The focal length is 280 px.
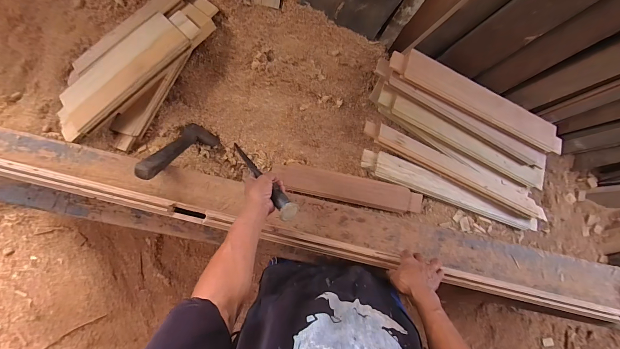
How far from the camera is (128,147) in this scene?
2.742ft

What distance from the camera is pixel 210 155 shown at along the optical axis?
932 millimetres

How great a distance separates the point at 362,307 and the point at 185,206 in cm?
45.2

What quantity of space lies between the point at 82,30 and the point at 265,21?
652mm

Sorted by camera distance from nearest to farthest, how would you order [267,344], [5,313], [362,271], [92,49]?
[267,344]
[362,271]
[92,49]
[5,313]

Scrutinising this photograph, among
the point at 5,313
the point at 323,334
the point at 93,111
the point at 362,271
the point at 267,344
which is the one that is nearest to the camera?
the point at 267,344

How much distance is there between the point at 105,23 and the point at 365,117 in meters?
0.974

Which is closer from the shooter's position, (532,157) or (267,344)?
(267,344)

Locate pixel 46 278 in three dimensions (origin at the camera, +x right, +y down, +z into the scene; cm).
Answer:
(-118.0, 46.4, 125.8)

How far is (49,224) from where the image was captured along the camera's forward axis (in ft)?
4.166

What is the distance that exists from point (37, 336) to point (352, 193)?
1492mm

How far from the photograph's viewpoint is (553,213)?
47.76 inches

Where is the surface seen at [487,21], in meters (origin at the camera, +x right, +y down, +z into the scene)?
(0.516, -0.444, 0.817)

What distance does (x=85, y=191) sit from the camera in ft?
2.053

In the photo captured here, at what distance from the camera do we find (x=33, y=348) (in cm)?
120.7

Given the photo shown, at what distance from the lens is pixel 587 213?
1.310 meters

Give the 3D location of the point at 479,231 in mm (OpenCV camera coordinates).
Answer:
(592, 199, 983)

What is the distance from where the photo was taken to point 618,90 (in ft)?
2.945

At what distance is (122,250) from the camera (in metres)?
1.281

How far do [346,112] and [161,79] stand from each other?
602 mm

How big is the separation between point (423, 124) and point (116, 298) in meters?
1.487

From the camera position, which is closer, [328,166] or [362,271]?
[362,271]

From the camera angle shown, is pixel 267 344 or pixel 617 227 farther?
pixel 617 227
